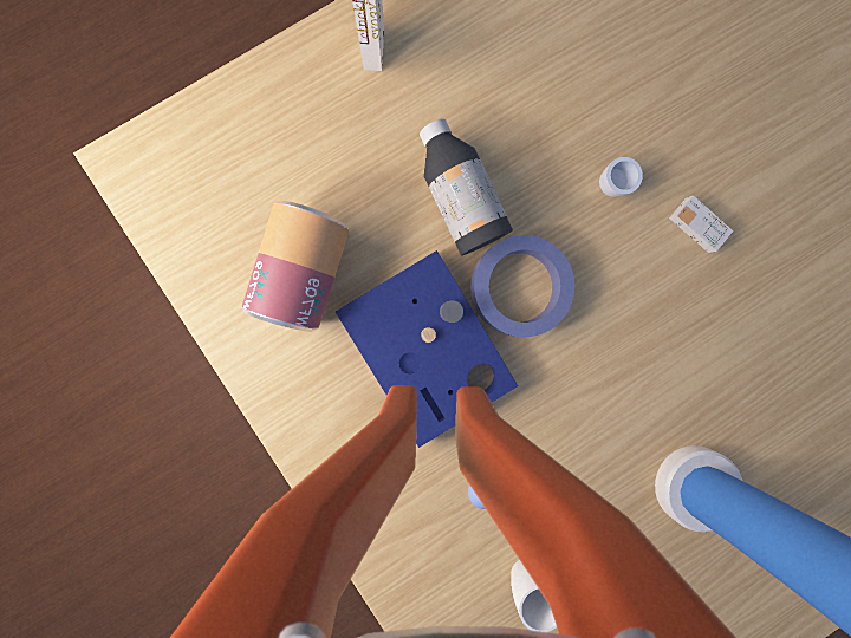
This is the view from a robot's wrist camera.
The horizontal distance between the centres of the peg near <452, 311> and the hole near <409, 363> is 0.067m.
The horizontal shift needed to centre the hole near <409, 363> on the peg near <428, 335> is 0.035m.
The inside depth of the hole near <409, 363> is 0.004m.
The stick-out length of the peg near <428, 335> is 0.006m.
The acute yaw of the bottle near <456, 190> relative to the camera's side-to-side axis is 64 deg.
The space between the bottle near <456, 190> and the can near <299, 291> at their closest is 0.092m.
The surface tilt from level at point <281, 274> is 1 deg.
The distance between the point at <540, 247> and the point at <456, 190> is 0.109m.
